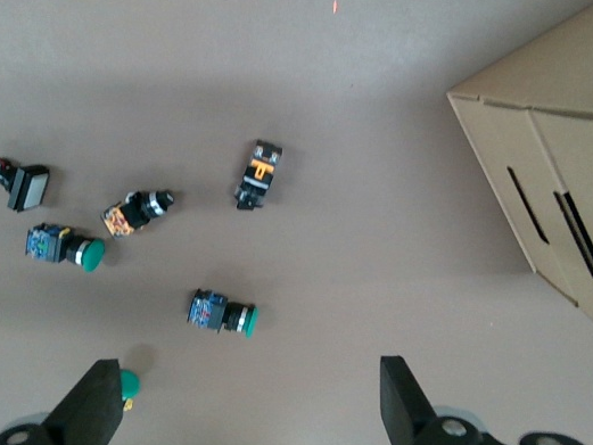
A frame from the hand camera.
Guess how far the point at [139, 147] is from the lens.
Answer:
18.9 in
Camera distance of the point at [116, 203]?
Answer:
19.7 in
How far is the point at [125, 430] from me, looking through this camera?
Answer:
23.8 in
